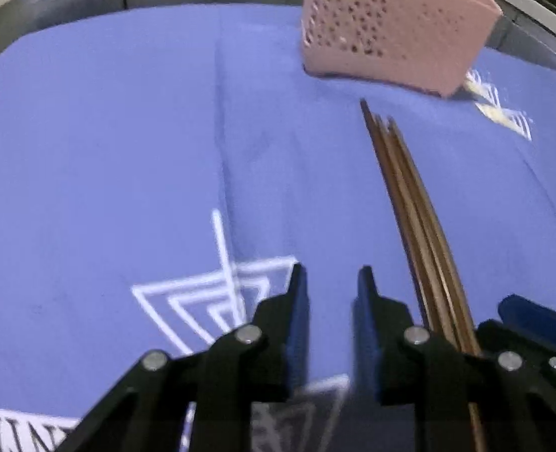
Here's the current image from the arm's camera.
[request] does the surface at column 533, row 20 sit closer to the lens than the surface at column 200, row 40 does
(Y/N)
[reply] N.
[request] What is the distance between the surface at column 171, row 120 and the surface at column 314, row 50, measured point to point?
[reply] 124 mm.
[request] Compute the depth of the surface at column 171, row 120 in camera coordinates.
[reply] 196 mm.
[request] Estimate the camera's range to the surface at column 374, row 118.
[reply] 215 mm.
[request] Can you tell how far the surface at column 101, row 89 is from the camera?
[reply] 213 mm.
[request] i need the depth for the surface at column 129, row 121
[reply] 194 mm.
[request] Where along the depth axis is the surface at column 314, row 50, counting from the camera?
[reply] 217 mm.
